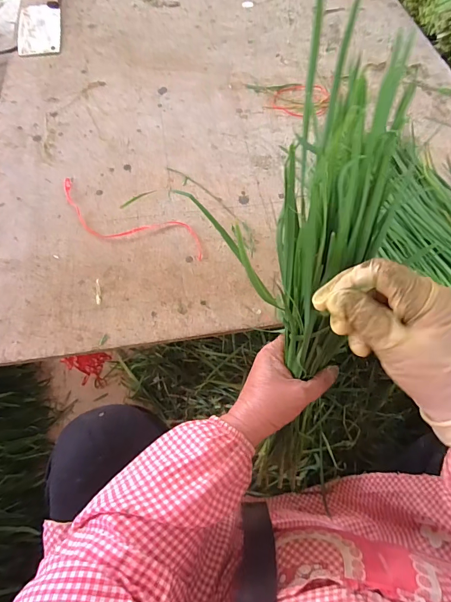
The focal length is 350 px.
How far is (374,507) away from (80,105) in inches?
32.21

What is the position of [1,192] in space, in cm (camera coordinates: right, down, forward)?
(-36.1, -17.5, 55.4)

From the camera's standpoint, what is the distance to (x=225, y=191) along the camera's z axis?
577 mm

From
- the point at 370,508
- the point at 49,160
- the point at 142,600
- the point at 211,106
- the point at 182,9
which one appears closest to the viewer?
the point at 142,600

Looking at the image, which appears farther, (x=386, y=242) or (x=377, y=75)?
(x=377, y=75)

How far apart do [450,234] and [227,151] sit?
371 millimetres

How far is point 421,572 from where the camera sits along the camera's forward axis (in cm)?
31.6

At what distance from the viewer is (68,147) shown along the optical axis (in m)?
0.610

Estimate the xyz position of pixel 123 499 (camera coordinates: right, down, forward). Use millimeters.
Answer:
(-84, 162, 290)

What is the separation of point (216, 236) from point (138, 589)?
16.36 inches

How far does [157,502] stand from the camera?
0.946 ft

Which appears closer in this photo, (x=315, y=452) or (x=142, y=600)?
(x=142, y=600)

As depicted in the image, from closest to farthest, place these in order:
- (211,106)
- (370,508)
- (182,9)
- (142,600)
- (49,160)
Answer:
(142,600)
(370,508)
(49,160)
(211,106)
(182,9)

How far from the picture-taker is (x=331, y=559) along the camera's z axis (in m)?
0.333

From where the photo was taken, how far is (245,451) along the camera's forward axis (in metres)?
0.323

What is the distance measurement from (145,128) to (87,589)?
65.1 cm

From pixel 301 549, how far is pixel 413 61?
91.9cm

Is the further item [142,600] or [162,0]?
[162,0]

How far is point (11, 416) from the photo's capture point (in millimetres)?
701

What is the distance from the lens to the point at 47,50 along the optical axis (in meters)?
0.720

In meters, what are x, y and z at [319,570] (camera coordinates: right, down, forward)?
(0.084, 0.242, 0.325)

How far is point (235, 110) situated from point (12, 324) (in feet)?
1.765

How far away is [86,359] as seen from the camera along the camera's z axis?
699 millimetres
